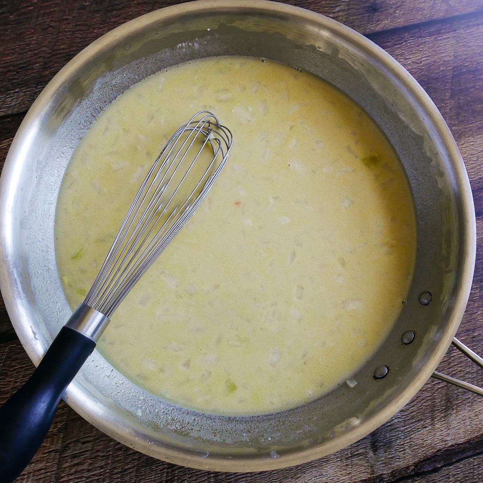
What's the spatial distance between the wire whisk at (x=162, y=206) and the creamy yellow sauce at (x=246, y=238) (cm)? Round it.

6cm

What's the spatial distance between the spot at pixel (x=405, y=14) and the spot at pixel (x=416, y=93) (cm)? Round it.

8cm

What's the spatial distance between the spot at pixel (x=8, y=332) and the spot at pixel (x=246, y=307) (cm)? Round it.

16cm

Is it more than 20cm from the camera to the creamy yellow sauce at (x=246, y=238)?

yes

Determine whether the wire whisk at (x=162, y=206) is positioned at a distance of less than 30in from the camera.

yes

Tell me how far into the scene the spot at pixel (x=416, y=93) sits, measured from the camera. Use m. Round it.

0.36m

